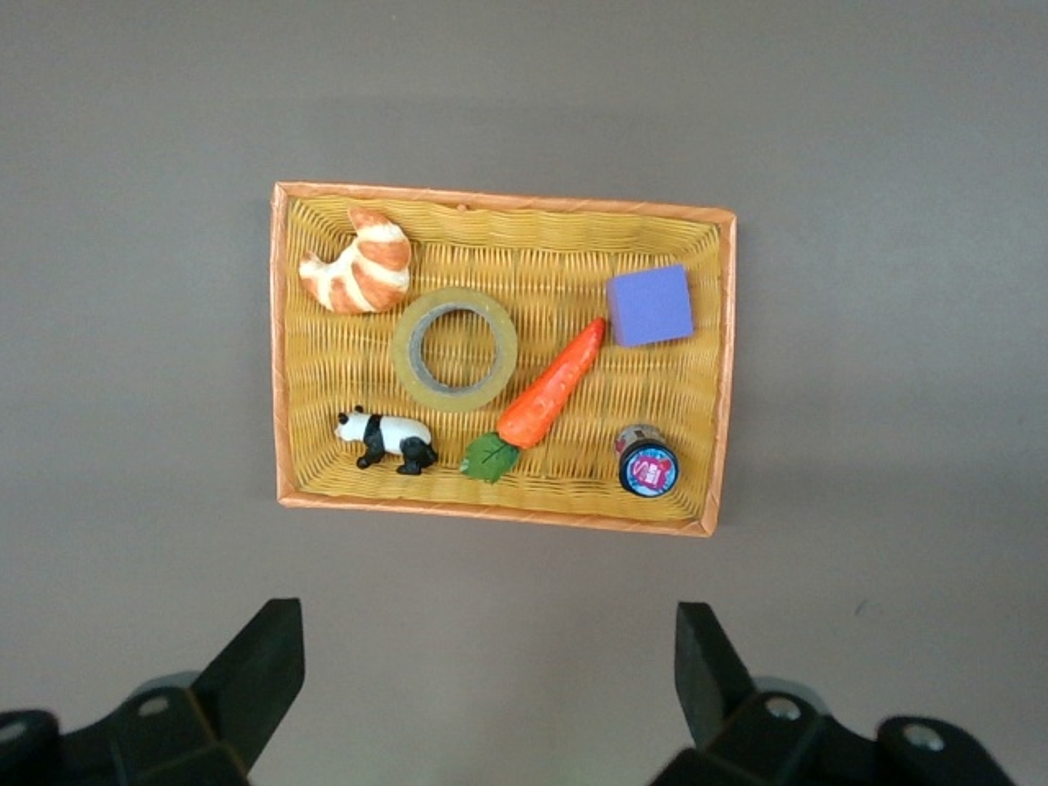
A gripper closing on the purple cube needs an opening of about 67 millimetres.
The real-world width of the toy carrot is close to 37 millimetres.
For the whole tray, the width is 280 millimetres.
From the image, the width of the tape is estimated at 110 millimetres.
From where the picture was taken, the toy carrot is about 578 millimetres away.
